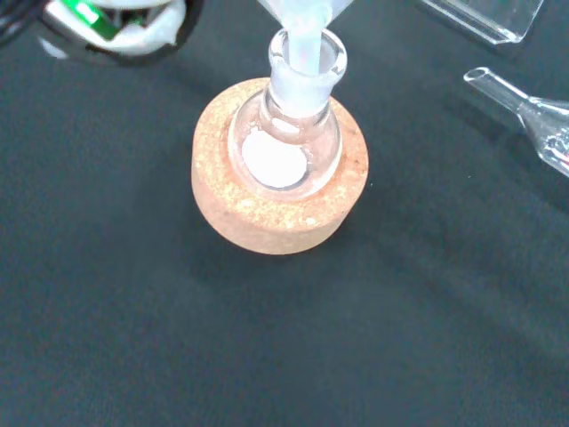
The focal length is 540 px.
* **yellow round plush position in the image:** no yellow round plush in this image
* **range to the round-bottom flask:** 0.225 metres
